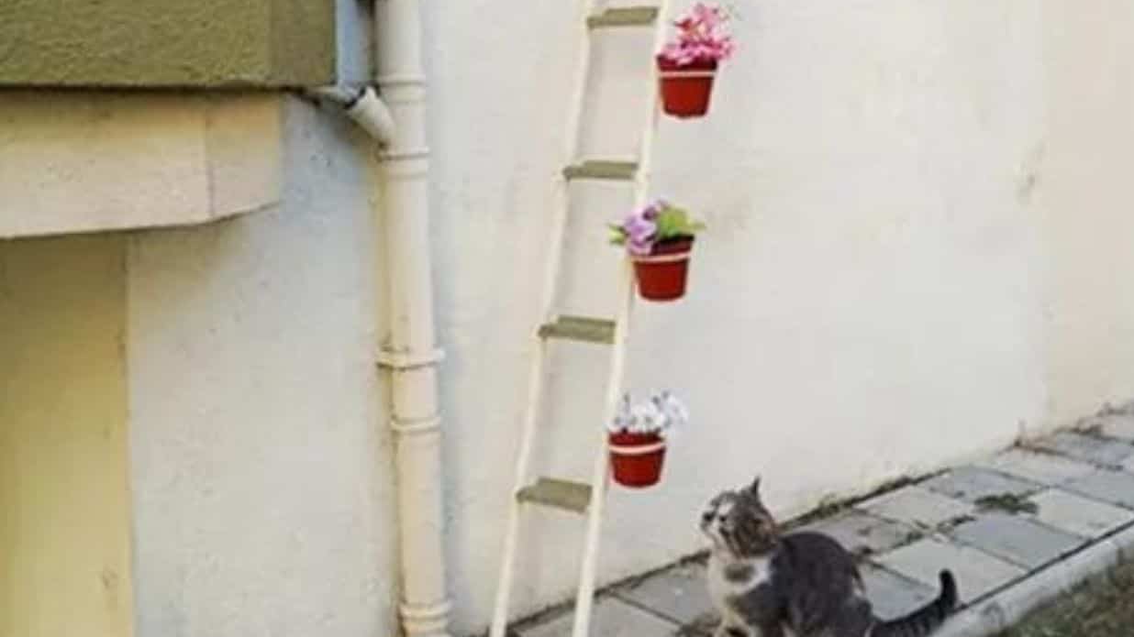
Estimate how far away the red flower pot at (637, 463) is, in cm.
315.6
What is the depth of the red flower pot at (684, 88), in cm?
327.1
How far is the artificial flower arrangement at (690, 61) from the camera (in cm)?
326.8
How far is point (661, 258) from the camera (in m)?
3.201
